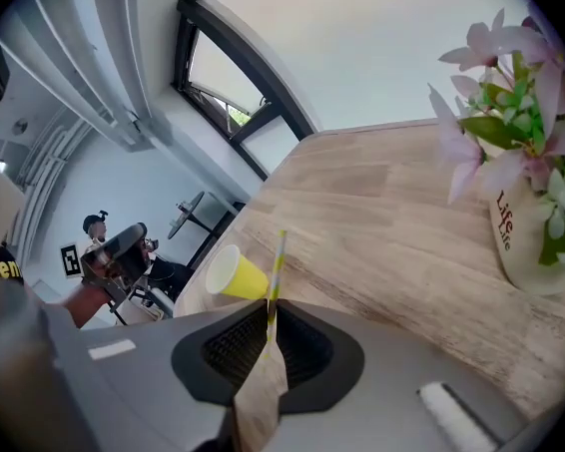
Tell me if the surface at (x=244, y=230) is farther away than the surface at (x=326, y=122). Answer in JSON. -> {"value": false}
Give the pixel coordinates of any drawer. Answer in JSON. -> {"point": null}
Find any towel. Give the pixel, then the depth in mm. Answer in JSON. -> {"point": null, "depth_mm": null}
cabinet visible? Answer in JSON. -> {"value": false}
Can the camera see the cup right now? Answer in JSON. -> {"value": true}
